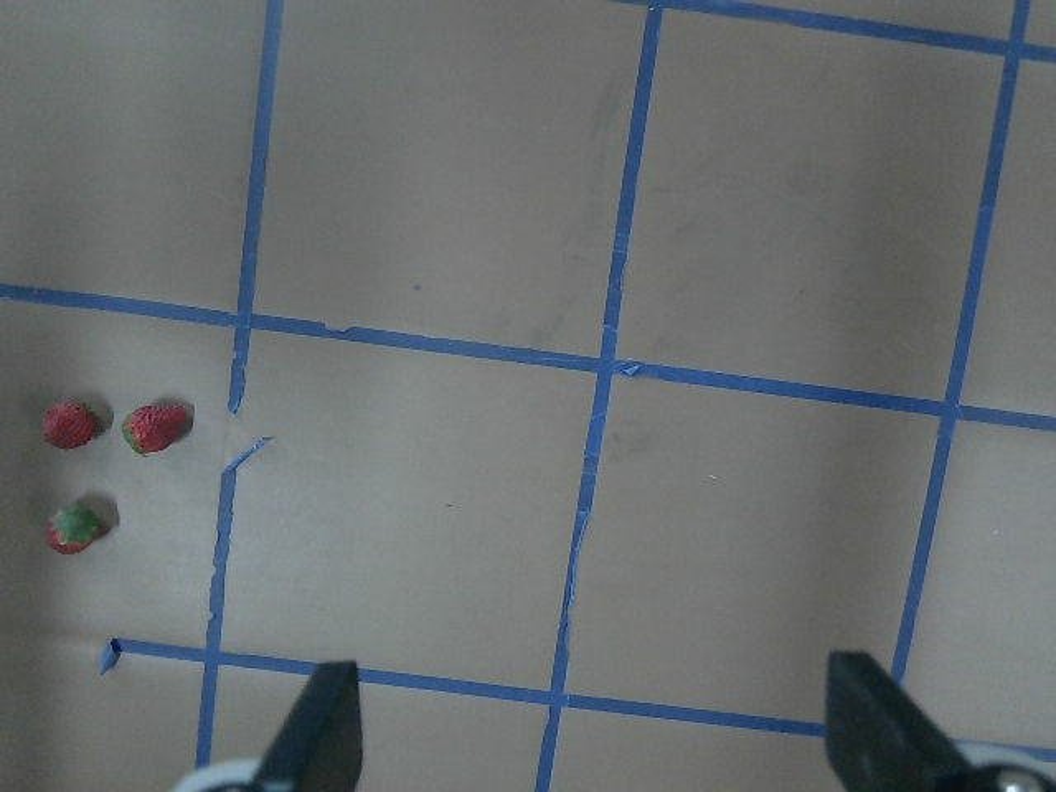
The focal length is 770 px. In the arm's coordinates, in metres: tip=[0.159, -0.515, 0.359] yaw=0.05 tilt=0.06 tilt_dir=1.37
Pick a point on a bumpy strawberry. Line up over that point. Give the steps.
Bumpy strawberry: at (152, 428)
Spot straight below the gripper: (547, 456)
Gap right in the image ~ -0.253 m
Gap up in the image ~ 0.028 m
Image right, in the arm's axes = (cos(yaw), sin(yaw)) = (cos(0.05), sin(0.05)) = (0.999, 0.050)
Image up, in the arm's axes = (-sin(yaw), cos(yaw)) = (-0.050, 0.999)
Move = gap right * image right + gap up * image up = -0.253 * (0.999, 0.050) + 0.028 * (-0.050, 0.999) = (-0.254, 0.015) m
Goal = tip + move = (0.159, -0.515) + (-0.254, 0.015) = (-0.095, -0.500) m
Length of the move = sqrt((-0.254)**2 + 0.015**2) = 0.254 m
Lined up before moving (within 0.02 m)? 0.254 >= 0.02, so no
